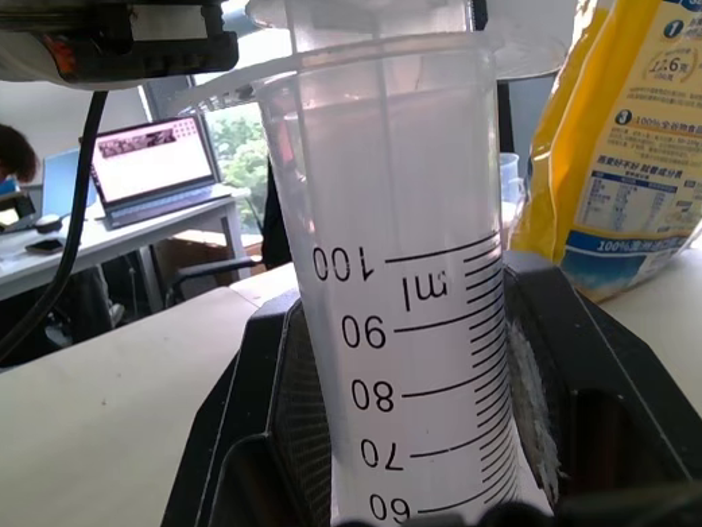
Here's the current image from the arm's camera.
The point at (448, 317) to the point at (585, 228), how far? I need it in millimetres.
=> 333 millimetres.
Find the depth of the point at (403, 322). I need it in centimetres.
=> 7.2 centimetres.
